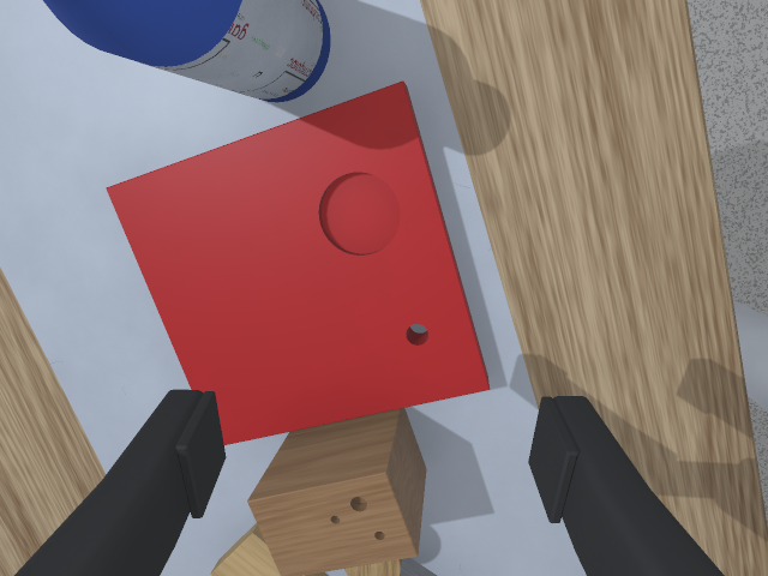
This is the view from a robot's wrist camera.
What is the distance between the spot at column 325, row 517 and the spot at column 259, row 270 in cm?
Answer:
About 12.7 centimeters.
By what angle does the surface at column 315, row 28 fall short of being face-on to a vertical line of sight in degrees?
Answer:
About 90 deg.
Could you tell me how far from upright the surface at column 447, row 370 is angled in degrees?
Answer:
About 90 deg.
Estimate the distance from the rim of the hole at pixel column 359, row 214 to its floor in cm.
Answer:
About 0.5 centimeters.
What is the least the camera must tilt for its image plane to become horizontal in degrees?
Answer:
About 17 deg.
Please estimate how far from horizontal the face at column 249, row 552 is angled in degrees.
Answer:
About 0 deg.
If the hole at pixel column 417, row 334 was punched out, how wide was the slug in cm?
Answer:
About 1.2 centimeters.
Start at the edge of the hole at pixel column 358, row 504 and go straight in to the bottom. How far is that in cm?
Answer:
About 0.6 centimeters.
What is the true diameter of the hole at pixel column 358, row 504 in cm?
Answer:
About 0.8 centimeters.
